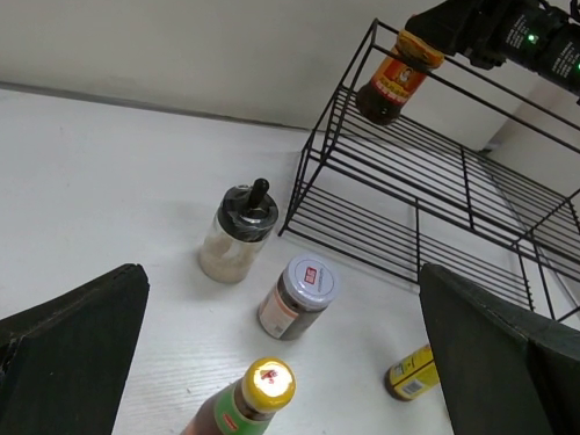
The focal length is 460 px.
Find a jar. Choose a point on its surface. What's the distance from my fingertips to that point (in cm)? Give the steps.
Where the fingertips would meet: at (282, 272), depth ≈ 14.9 cm
Jar: at (305, 287), depth ≈ 46.2 cm
Ahead = object depth − fingertip depth = 46.2 − 14.9 = 31.3 cm
Right of the fingertips ≈ 1.1 cm
Down from the fingertips ≈ 4.9 cm
Total distance = √(ahead² + right² + down²) = √(31.3² + 1.1² + 4.9²) = 31.7 cm
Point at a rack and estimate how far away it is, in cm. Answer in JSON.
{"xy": [408, 164], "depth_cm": 85.8}
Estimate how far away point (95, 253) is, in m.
0.491
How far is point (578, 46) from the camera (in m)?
0.421
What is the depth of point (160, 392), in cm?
43.2
